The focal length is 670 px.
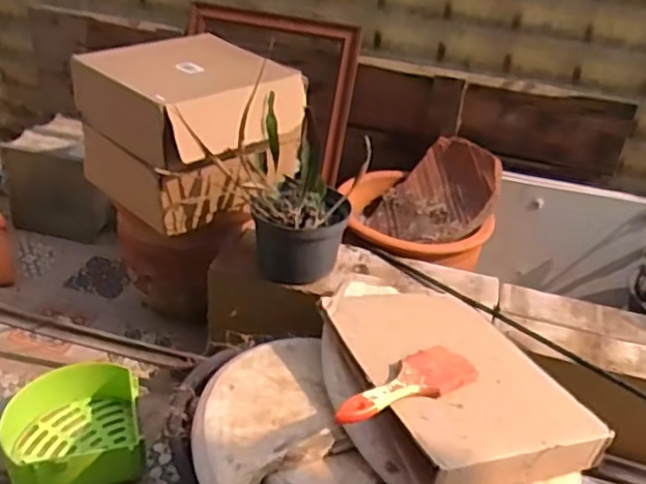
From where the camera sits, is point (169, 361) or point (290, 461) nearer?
point (290, 461)

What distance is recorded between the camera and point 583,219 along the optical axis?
1.213 m

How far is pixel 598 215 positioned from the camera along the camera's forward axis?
1.203 metres

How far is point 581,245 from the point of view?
4.023ft

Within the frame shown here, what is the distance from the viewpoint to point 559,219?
1225mm

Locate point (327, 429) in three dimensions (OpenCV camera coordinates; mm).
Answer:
(5, 214, 763)

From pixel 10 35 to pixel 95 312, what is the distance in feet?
2.341

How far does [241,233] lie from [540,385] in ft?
1.710

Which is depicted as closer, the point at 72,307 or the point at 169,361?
the point at 169,361

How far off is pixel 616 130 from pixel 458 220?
1.067ft

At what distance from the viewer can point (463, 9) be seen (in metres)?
1.181

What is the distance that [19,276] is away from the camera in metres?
1.266

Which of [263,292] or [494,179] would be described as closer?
[263,292]

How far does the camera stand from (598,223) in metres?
1.205

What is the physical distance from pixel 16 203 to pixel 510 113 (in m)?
0.989

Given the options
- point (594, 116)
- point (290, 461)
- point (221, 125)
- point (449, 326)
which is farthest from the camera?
point (594, 116)

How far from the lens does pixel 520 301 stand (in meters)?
0.996

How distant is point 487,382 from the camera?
0.782 meters

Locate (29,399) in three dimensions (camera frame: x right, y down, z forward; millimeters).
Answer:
(-417, 224, 953)

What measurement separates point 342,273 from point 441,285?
150 millimetres

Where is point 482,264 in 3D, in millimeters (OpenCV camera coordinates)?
(303, 42, 1272)

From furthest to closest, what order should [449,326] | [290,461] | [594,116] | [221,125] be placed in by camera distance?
[594,116]
[221,125]
[449,326]
[290,461]

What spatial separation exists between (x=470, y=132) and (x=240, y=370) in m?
0.662
